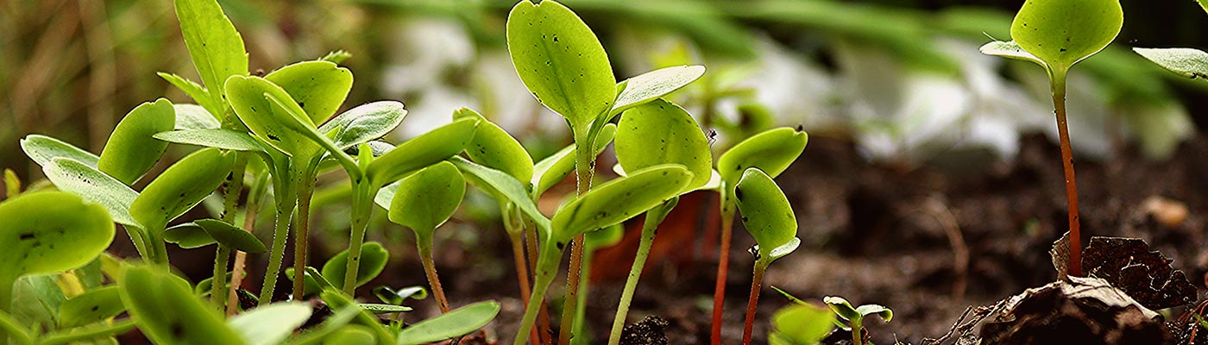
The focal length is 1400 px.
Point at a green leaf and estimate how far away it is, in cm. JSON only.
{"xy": [619, 200], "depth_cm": 23.9}
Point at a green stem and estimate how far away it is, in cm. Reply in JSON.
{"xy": [1068, 170], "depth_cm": 28.8}
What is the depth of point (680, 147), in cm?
27.3
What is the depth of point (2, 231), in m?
0.229
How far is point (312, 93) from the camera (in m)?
0.271
